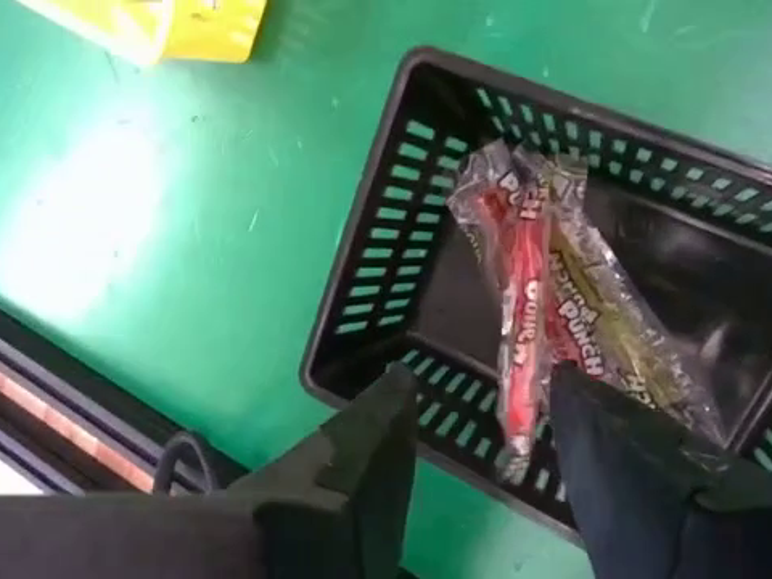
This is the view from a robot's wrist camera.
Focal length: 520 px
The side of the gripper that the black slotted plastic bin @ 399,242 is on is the left.
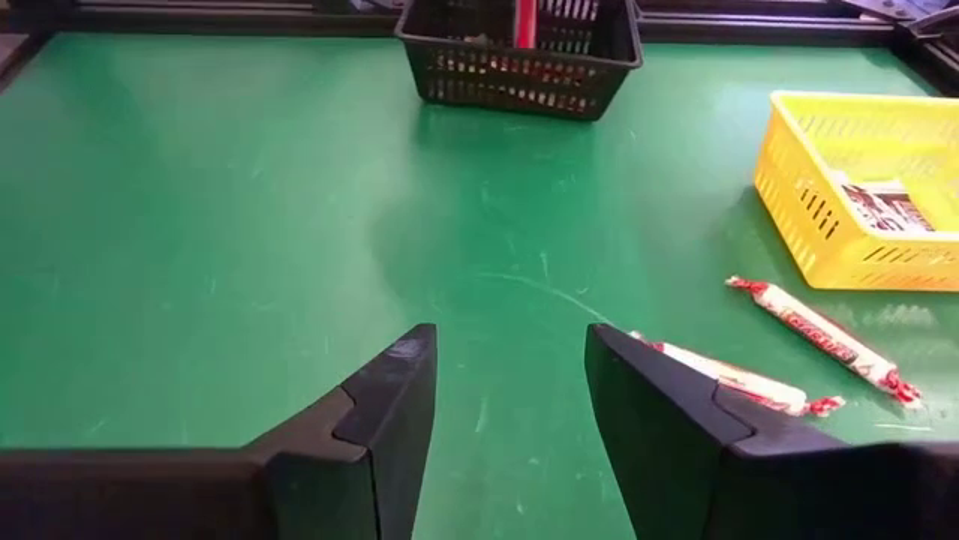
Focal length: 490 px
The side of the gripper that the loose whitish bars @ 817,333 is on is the right.
